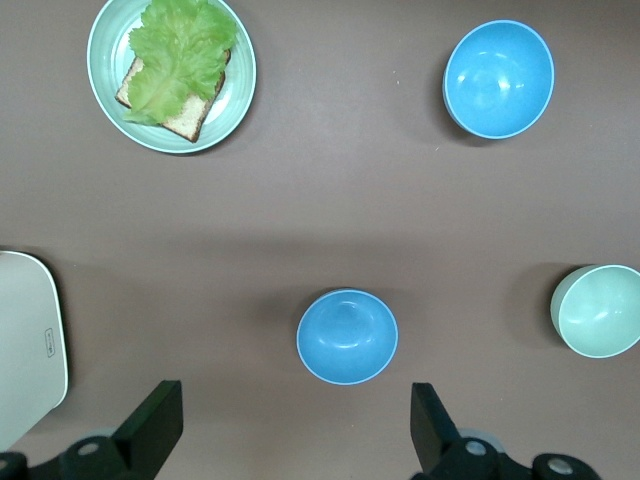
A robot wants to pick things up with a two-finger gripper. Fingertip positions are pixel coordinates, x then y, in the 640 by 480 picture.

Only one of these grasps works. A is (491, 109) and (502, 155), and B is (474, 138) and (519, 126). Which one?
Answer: A

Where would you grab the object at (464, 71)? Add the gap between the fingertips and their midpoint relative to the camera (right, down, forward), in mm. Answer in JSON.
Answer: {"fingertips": [[437, 118], [474, 88]], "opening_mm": 60, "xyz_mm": [170, -181, 495]}

